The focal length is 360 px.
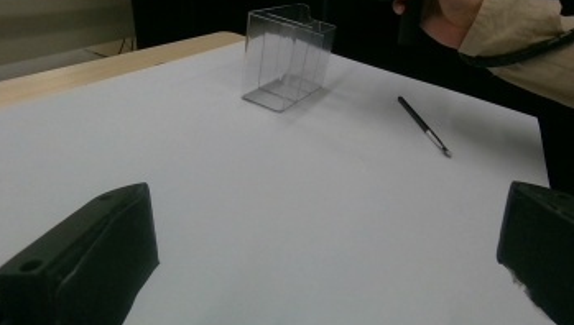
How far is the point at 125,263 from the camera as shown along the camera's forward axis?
76mm

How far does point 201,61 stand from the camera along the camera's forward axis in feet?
1.73

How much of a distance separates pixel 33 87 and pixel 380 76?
49.2cm

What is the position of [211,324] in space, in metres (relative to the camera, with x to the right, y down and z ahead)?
(-0.042, 0.089, 0.194)

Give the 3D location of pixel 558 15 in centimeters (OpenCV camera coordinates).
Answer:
(28.1, -15.2, 36.7)

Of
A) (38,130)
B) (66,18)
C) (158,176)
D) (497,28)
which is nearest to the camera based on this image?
(158,176)

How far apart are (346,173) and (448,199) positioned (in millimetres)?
99

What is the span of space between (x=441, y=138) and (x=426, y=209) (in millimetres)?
161

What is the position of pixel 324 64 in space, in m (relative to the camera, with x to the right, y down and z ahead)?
(0.051, -0.132, 0.486)

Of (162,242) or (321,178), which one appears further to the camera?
(321,178)

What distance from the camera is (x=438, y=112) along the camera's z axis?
51.2cm

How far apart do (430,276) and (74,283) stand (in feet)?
0.80

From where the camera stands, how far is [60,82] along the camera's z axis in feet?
1.46

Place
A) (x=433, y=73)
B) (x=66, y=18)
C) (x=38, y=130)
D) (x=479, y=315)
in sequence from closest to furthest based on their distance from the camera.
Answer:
(x=479, y=315)
(x=38, y=130)
(x=433, y=73)
(x=66, y=18)

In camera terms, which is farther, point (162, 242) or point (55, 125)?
point (55, 125)

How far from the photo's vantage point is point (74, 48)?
1589 mm

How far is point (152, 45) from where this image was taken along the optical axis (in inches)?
53.89

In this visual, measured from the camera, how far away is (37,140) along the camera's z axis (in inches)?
12.11

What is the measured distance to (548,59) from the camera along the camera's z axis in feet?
1.24

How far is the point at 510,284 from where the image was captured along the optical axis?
0.26 metres

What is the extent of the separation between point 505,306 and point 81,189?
0.32 m

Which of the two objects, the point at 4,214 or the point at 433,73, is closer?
the point at 4,214

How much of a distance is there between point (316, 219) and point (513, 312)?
0.15 meters
